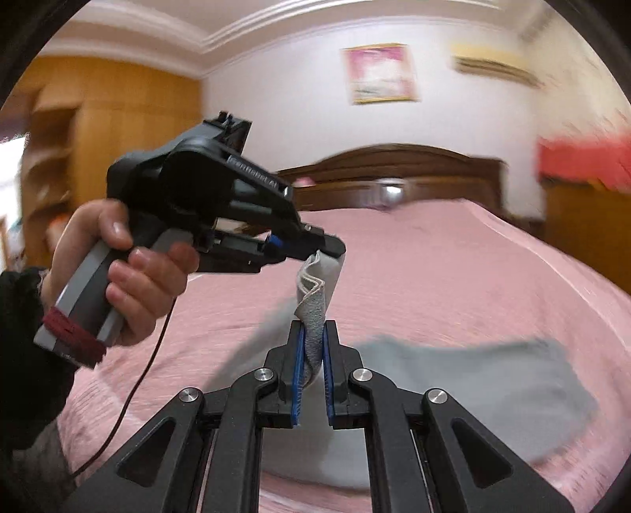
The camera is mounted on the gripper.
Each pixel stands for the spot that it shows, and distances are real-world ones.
<question>How distant is the spot at pixel (307, 130) from the spot at pixel (374, 87)?</question>
<answer>approximately 2.5 feet</answer>
<question>Straight-line distance, the spot at pixel (318, 190) to the spot at pixel (500, 147)?</question>
<answer>approximately 5.7 feet</answer>
<question>If you stretched a string from the spot at pixel (294, 57) straight to the spot at pixel (303, 166), how long would it be?</question>
<answer>approximately 4.0 feet</answer>
